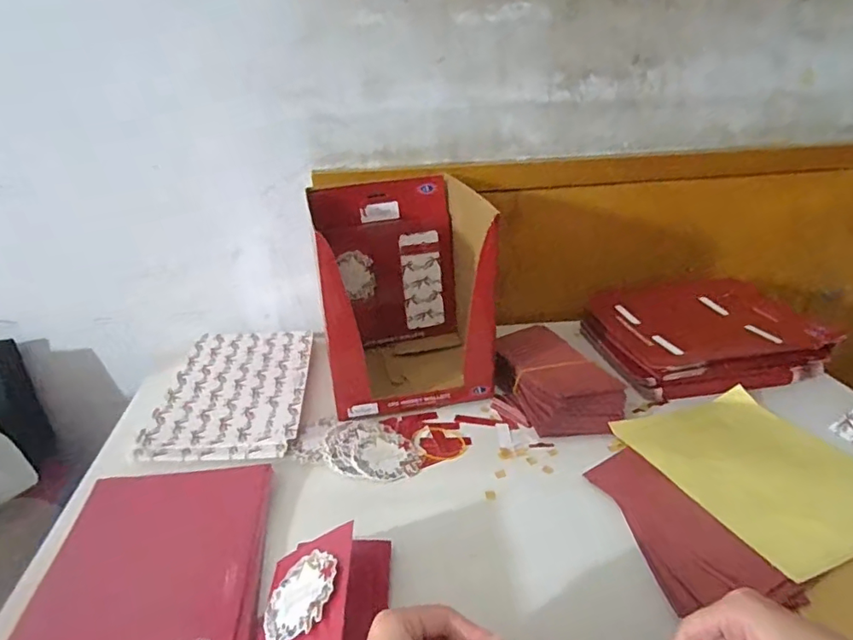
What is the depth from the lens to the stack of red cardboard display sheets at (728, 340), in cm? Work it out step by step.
Opposite edges: (607, 361), (839, 332)
Real size parallel to the image plane: about 32.9 cm
Size in pixels = sqrt((839 - 607)^2 + (361 - 332)^2) = 234 px
Focal length: about 530 px
Depth = focal length * real size / size in pixels = 530 * 32.9 / 234 = 74.5 cm
